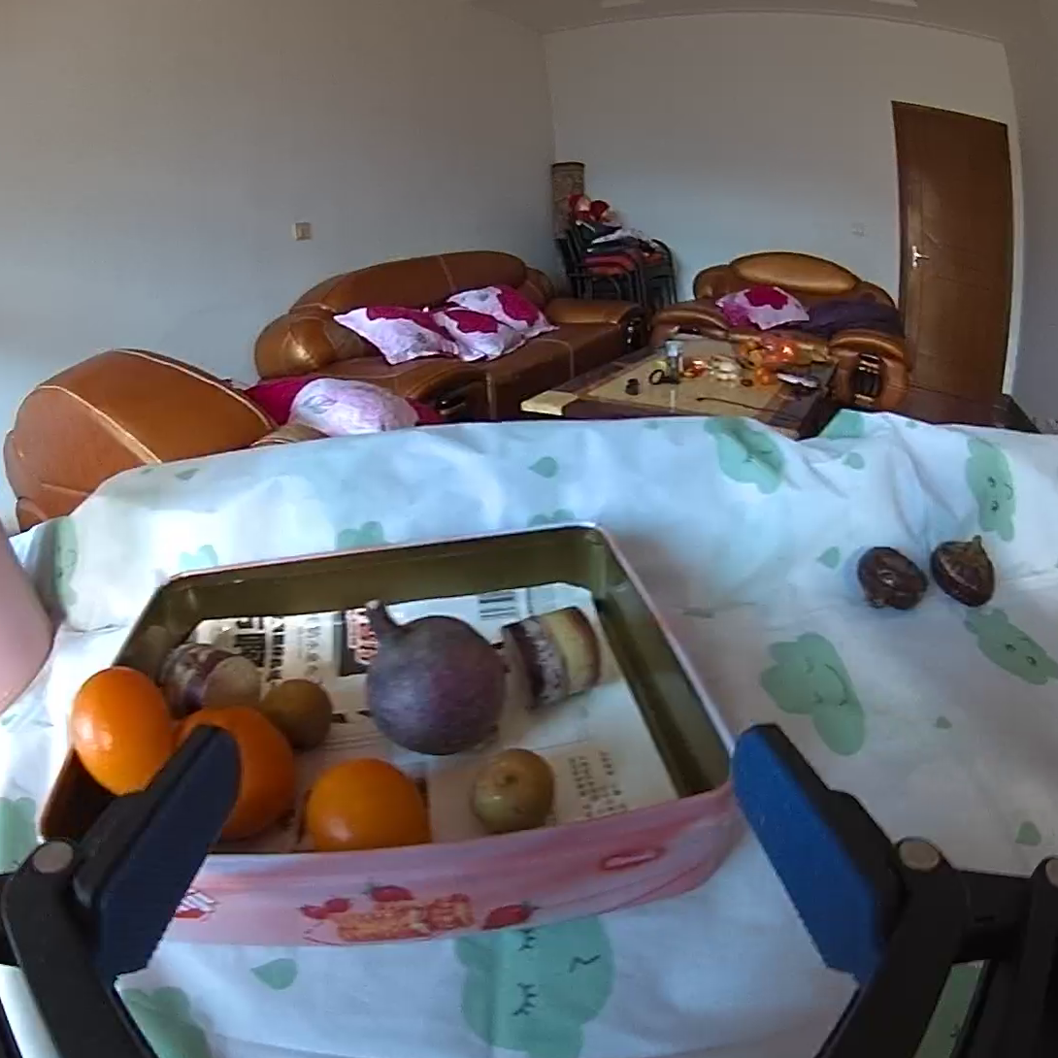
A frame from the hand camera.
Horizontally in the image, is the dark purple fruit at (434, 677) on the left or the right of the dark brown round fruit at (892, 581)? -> left
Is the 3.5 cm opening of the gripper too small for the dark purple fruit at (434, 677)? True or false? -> true
